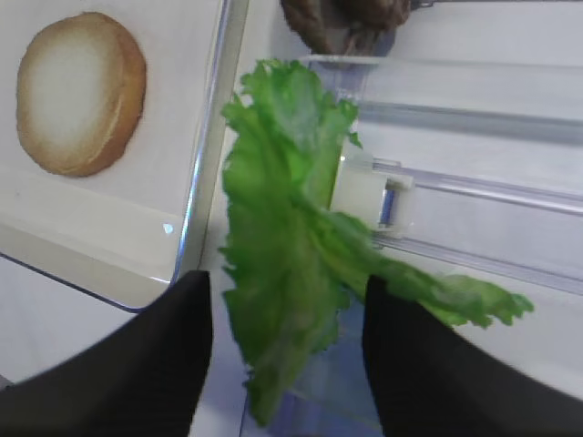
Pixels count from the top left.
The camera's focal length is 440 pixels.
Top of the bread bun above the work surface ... 2 centimetres.
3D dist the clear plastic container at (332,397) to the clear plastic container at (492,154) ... 12 centimetres.
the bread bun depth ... 25 centimetres.
